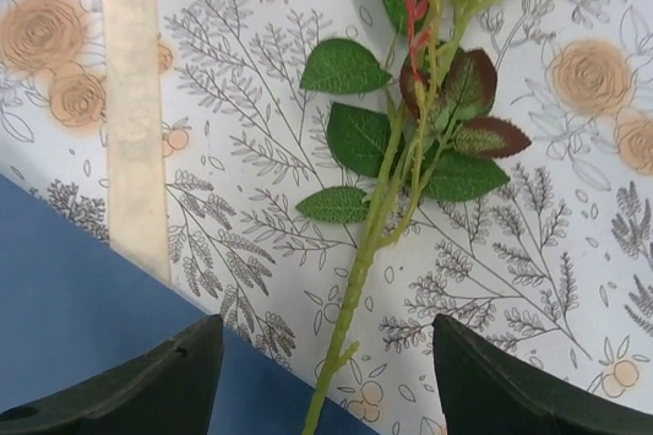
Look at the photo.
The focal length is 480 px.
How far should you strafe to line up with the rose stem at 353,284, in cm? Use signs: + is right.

1.0

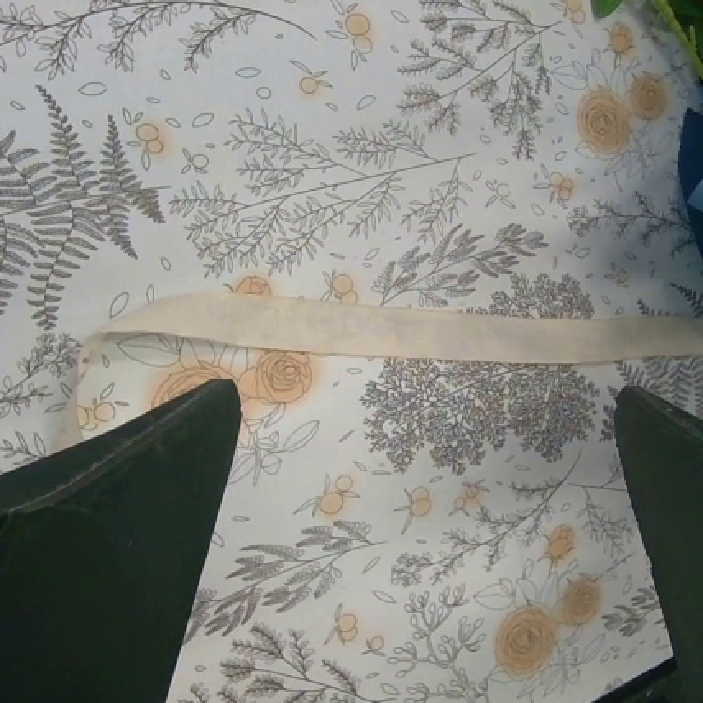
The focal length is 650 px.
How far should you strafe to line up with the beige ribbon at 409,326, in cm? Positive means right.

-1.0

